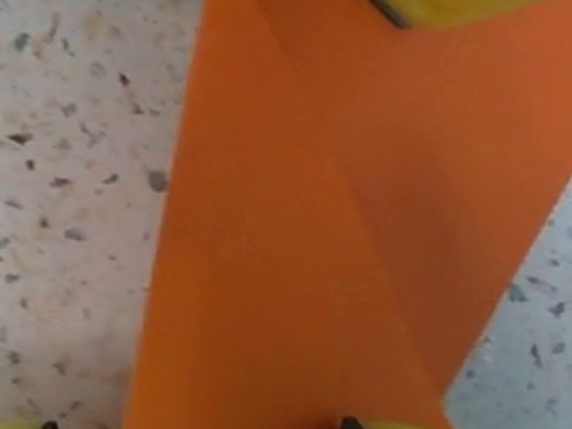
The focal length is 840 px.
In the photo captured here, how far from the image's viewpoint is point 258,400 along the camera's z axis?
0.09 metres

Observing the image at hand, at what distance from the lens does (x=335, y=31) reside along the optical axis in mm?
93

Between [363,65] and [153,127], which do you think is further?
[153,127]

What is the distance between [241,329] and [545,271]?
96 millimetres

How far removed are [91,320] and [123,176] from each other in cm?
2.3

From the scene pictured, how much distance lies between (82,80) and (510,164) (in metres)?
0.07

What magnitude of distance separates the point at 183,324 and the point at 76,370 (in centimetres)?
5.2

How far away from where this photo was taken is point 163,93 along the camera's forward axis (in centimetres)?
13.6

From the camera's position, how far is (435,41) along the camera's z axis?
116mm

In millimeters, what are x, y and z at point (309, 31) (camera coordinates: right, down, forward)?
(2, -20, 89)

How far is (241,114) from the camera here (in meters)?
0.08

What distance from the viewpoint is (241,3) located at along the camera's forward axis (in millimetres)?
79

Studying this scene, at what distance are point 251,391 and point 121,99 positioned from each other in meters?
0.06

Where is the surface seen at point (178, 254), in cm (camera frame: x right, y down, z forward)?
(-1.0, 0.4, 7.7)

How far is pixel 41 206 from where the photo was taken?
12.6 centimetres

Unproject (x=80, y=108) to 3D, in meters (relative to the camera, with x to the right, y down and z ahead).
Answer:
(-0.033, -0.017, 0.130)

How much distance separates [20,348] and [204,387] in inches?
1.95

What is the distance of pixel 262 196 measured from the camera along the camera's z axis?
0.272 ft

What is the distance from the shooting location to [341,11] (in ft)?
0.31
